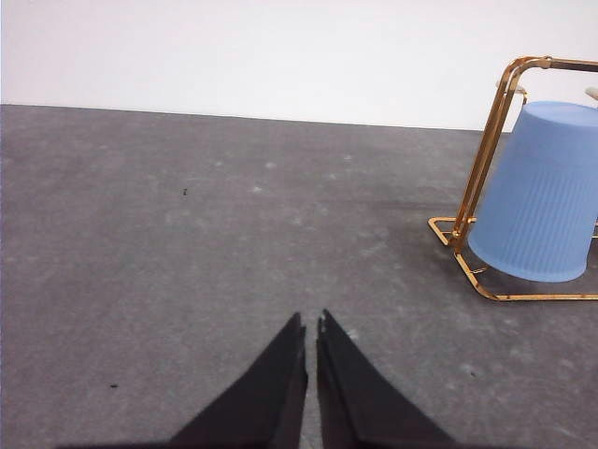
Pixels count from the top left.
Am I right that the surface at <125, 399> is closer to the camera than the surface at <414, 229>, or not? Return JSON.
Answer: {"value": true}
How far off is the surface at <162, 396> from whoever took this picture? (in m) Return JSON.
Answer: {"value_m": 0.240}
does the surface at <506, 308> sit further than 0.2 m away from the lens
Return JSON.
Answer: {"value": true}
